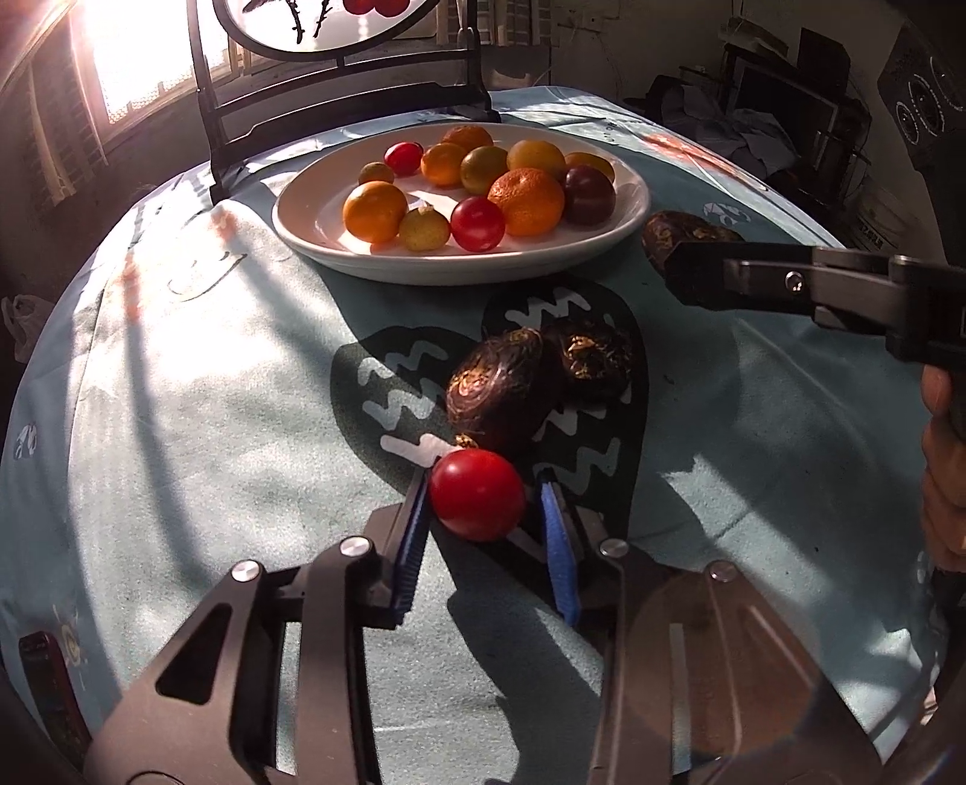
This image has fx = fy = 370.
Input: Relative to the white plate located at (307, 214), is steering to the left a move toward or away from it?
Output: toward
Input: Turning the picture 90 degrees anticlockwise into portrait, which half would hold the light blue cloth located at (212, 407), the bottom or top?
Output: bottom
